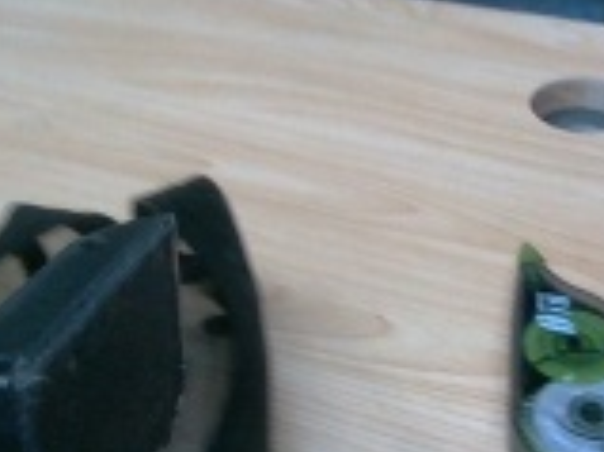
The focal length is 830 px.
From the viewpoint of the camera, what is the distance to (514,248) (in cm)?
30.5

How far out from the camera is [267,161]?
370 millimetres

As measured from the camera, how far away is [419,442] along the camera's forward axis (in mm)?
244

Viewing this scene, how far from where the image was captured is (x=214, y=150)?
382 mm

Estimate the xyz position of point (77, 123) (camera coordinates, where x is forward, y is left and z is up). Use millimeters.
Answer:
(416, 107, 50)

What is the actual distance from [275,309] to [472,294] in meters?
0.071

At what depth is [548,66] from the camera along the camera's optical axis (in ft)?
1.337

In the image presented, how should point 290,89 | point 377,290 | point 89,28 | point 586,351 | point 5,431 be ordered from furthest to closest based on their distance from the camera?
point 89,28 → point 290,89 → point 377,290 → point 586,351 → point 5,431

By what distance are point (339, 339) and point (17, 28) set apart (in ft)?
1.088

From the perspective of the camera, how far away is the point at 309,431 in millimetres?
254

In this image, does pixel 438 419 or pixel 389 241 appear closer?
pixel 438 419

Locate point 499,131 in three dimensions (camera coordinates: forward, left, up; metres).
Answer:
(0.369, -0.090, 0.043)

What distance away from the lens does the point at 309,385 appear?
0.879 feet

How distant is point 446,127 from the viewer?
0.375 meters

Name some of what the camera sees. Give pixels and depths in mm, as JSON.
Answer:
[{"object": "green teardrop-shaped correction tape dispenser", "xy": [579, 389], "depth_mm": 233}]

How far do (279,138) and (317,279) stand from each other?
0.323 feet

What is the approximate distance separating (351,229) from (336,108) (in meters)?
0.094
